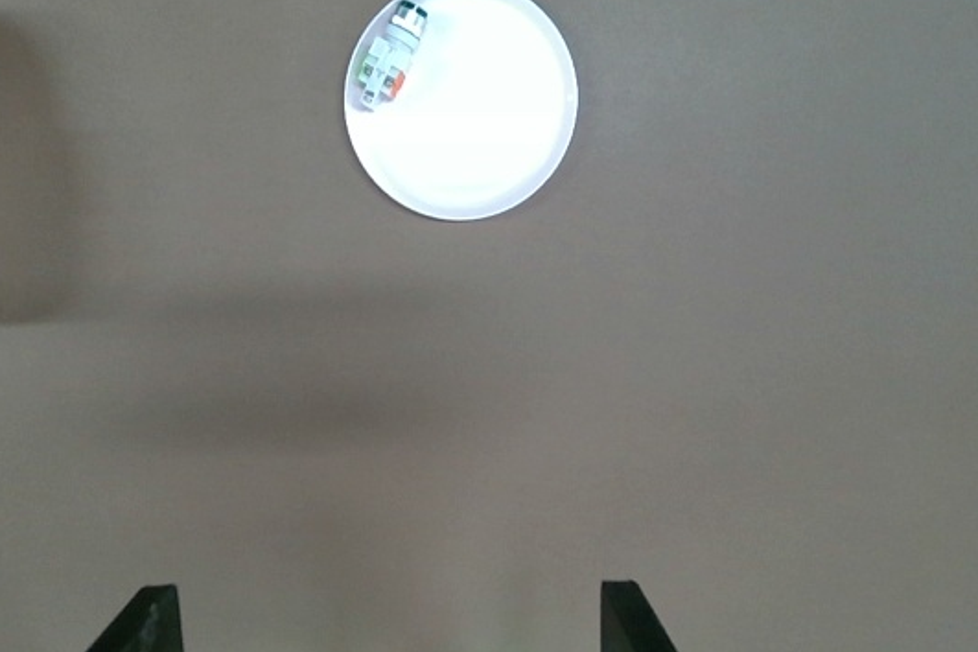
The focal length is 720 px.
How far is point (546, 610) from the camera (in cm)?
67.8
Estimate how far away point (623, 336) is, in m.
0.616
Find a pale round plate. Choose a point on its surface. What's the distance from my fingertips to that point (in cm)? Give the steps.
Where the fingertips would meet: at (390, 595), depth ≈ 16.4 cm
Pale round plate: at (476, 129), depth ≈ 57.8 cm
Ahead = object depth - fingertip depth = 57.8 - 16.4 = 41.4 cm
Right of the fingertips ≈ 4.2 cm
Down from the fingertips ≈ -22.7 cm
Distance = √(ahead² + right² + down²) = √(41.4² + 4.2² + (-22.7)²) = 47.4 cm
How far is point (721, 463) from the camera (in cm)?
64.0
